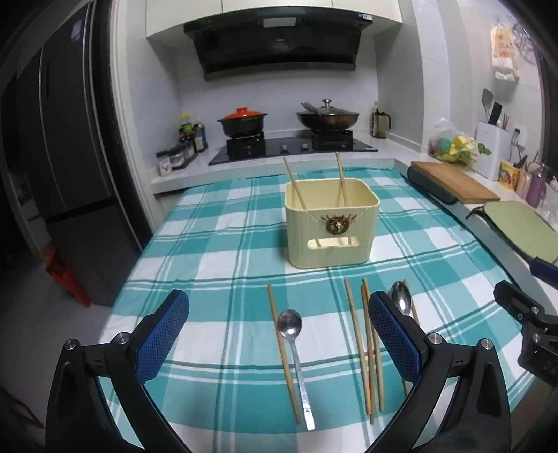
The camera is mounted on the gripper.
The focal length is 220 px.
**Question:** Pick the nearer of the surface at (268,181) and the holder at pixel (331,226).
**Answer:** the holder at pixel (331,226)

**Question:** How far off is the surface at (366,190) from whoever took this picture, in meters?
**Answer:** 0.388 m

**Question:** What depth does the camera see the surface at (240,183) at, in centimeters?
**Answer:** 77.8 cm

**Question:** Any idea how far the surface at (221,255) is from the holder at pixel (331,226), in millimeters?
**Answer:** 239 mm

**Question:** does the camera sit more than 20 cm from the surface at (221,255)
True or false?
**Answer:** true

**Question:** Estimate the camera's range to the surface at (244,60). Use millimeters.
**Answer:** 894 mm

